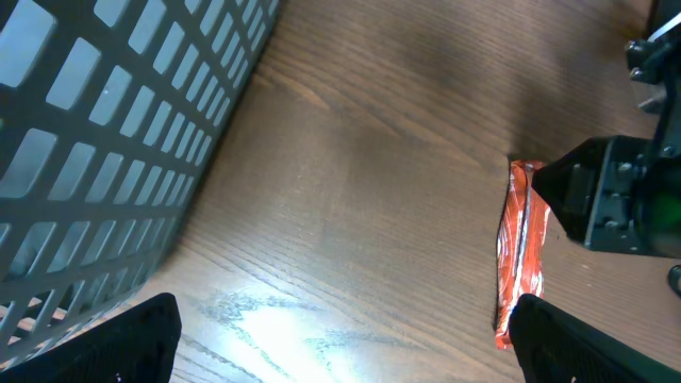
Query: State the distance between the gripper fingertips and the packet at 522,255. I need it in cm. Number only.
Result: 29.7
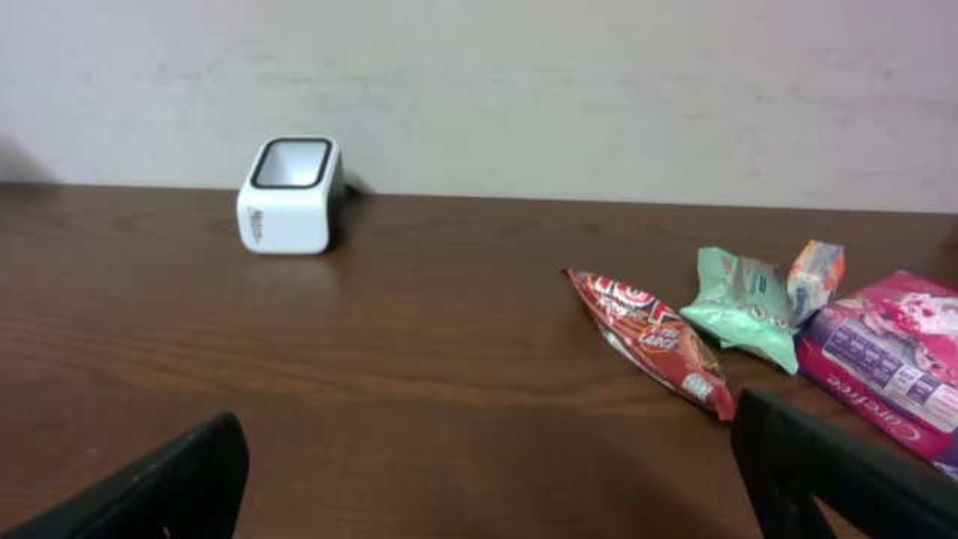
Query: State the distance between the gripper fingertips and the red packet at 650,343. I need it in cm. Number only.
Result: 27.7
